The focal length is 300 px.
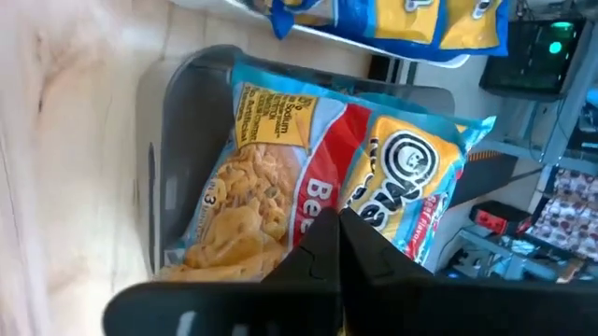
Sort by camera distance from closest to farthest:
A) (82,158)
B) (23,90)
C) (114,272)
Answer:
(23,90), (82,158), (114,272)

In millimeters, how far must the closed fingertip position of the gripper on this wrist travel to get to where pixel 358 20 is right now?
99

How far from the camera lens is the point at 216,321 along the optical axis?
1.41 inches

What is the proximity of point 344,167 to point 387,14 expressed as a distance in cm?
8.6

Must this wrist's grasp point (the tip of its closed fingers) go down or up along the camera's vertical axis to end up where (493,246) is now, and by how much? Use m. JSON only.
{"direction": "down", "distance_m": 0.539}

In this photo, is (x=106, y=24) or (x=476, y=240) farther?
(x=476, y=240)

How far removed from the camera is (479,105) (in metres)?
2.245

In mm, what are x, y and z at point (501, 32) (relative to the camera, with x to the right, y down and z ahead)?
(112, -77, 166)

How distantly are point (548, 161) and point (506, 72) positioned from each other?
0.691 meters

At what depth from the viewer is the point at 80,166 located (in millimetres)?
153

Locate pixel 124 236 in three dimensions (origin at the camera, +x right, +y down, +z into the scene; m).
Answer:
(-0.104, 0.040, 0.178)

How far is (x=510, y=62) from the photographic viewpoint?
2013 mm

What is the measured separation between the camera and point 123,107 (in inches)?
6.16

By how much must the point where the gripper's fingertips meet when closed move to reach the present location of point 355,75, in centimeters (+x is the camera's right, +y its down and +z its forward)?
(3.7, -9.9, 14.7)

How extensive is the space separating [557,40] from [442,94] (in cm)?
231.7

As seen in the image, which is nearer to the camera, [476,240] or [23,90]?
[23,90]

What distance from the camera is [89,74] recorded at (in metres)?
0.143

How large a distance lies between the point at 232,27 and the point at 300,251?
0.509 ft

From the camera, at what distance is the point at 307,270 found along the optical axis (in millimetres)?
62

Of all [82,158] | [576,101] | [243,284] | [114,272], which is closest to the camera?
[243,284]

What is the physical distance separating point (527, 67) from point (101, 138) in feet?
8.134

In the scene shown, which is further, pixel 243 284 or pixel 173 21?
pixel 173 21

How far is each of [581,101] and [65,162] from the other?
2549mm

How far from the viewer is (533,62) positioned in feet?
6.299

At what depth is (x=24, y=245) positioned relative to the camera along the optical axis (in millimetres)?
149

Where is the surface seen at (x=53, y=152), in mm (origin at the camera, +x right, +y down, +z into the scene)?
(-119, -8, 144)

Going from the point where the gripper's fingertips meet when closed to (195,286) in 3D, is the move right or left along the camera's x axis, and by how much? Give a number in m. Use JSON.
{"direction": "left", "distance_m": 0.023}
